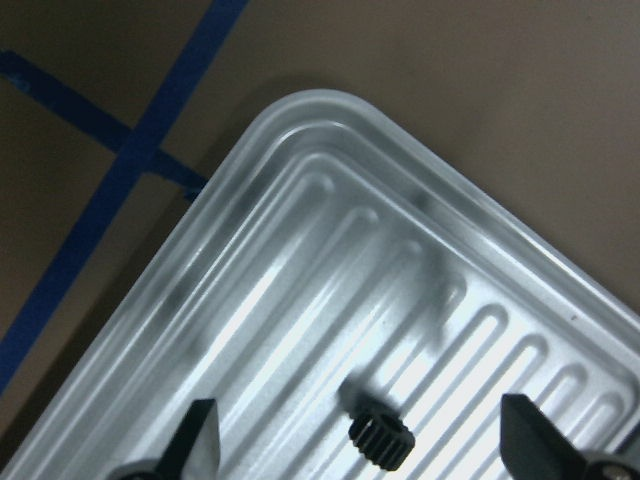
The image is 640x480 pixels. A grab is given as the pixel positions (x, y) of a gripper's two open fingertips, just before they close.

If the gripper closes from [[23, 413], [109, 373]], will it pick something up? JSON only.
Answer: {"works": false, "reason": "slips"}

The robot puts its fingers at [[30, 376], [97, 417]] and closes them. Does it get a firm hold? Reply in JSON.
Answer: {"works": true}

